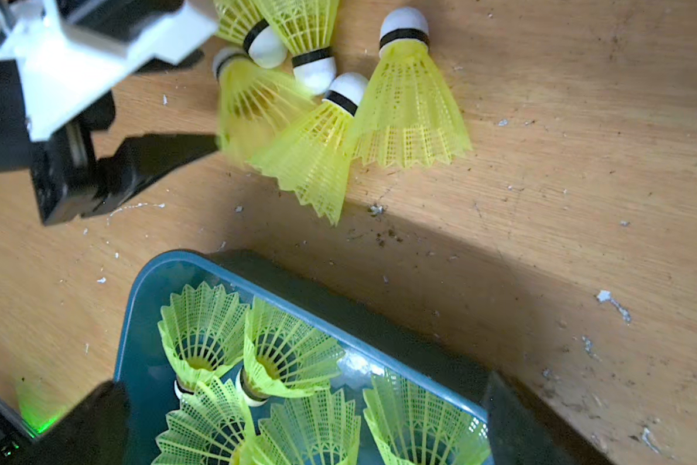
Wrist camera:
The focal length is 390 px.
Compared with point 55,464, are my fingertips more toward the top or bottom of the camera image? The fingertips are closer to the top edge than point 55,464.
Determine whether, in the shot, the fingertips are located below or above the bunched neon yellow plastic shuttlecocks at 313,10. In the shot, the fingertips are below the bunched neon yellow plastic shuttlecocks at 313,10.
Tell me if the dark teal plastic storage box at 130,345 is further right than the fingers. nope
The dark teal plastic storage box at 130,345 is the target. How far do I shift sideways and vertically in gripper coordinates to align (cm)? Shift 10.6 centimeters left and 11.7 centimeters down.
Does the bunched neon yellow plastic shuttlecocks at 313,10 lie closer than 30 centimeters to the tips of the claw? yep
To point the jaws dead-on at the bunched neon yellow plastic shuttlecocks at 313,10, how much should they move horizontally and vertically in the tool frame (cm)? It's 1.0 centimeters right and 6.6 centimeters up.
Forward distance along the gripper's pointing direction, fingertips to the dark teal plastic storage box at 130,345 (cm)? Close to 11.9 centimeters.
